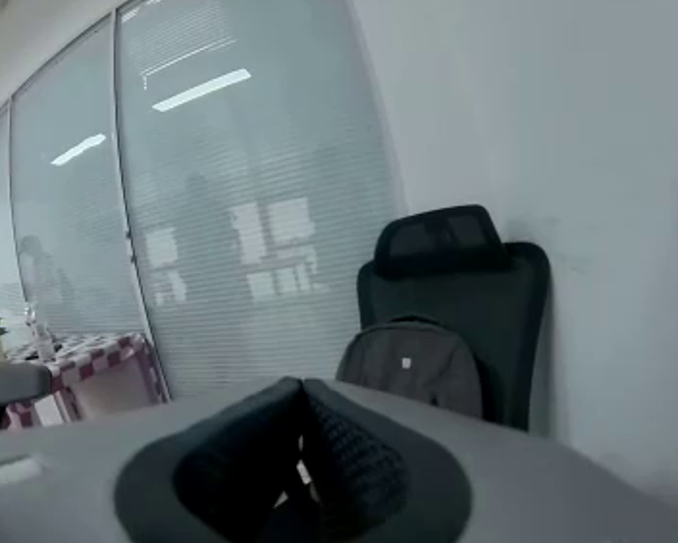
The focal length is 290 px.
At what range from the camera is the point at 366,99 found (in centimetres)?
87.0

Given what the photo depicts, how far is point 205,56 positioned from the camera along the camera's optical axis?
0.898 meters

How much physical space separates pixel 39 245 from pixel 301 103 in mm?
1689

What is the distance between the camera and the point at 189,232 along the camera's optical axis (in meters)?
1.019

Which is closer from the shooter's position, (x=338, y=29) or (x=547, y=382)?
(x=547, y=382)

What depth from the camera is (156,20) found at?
0.887 meters

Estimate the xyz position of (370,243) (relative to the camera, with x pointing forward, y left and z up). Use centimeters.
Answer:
(94.5, -10.4, 9.0)

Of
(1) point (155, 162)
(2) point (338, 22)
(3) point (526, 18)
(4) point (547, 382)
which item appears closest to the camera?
(3) point (526, 18)

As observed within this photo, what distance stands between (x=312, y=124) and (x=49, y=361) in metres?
1.317

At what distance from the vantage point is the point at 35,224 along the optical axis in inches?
45.30

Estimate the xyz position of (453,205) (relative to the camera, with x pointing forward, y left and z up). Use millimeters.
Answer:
(868, -358, 199)

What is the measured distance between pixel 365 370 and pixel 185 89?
1200mm

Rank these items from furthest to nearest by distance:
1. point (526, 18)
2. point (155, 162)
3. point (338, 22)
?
point (155, 162)
point (338, 22)
point (526, 18)

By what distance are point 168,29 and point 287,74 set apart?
67.8 centimetres

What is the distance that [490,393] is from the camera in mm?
626

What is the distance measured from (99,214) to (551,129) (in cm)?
166.6

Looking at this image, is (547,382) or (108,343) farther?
(108,343)

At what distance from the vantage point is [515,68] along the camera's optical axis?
533mm

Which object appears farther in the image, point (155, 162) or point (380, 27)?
point (155, 162)

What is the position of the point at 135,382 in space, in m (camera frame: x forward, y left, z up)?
(1.157, 0.940, -0.555)

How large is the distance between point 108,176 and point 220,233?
0.672 metres

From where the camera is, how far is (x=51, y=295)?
47.34 inches

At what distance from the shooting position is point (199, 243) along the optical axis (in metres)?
1.021
